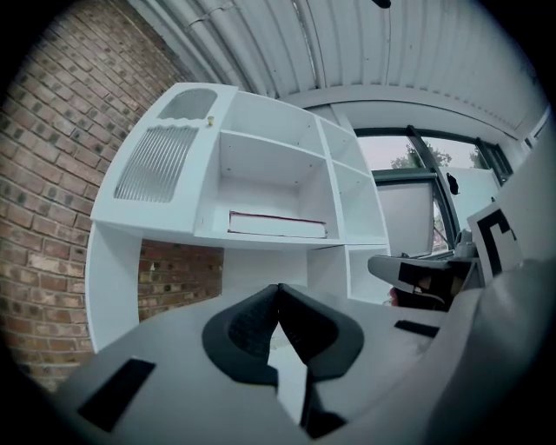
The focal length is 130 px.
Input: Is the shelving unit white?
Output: Yes, the shelving unit is white.
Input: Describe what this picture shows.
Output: A wide-angle view past a gripper with dark fingertips shows a white shelving unit with a flat item lying on one shelf, a brick wall to the left and windows to the right.
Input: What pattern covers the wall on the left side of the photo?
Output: Brown brickwork
Input: Need the closer of the book seen at 275,224 and the surface at 281,166 to the camera. Format: JSON
Output: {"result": "book seen at 275,224"}
